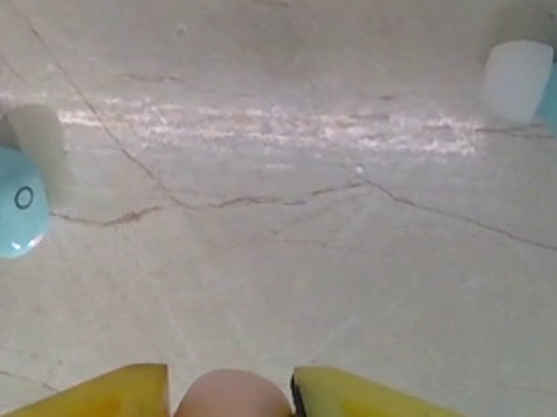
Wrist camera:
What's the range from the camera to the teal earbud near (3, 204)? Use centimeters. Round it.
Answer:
14
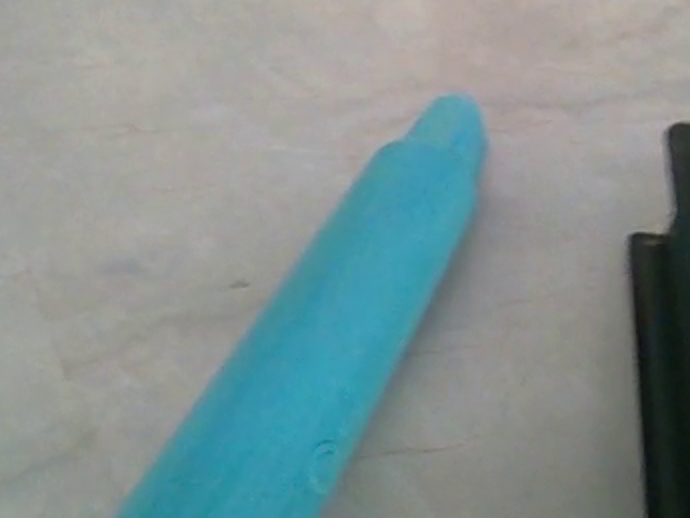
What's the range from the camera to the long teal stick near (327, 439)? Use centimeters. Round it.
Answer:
16
